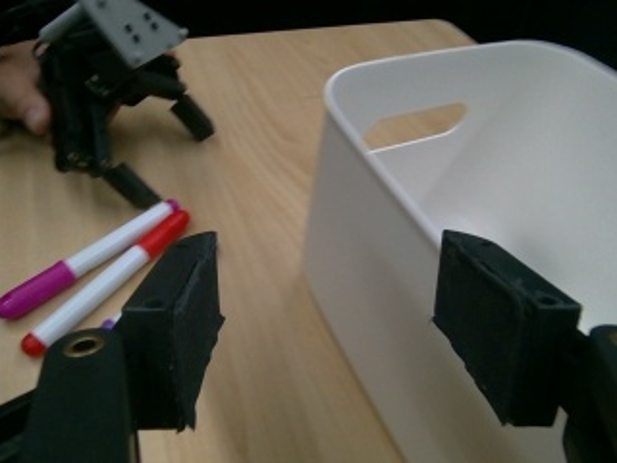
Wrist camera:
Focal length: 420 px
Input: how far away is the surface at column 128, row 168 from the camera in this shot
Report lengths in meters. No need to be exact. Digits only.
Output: 0.30
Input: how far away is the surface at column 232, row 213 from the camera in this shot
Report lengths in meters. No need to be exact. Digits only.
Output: 0.33
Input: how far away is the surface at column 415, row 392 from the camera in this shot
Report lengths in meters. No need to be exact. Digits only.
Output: 0.19
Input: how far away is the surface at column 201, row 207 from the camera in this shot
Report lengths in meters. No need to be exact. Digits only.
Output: 0.33
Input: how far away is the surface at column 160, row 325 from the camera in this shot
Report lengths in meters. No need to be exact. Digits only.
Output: 0.07
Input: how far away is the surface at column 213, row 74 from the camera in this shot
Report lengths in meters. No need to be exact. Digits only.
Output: 0.46
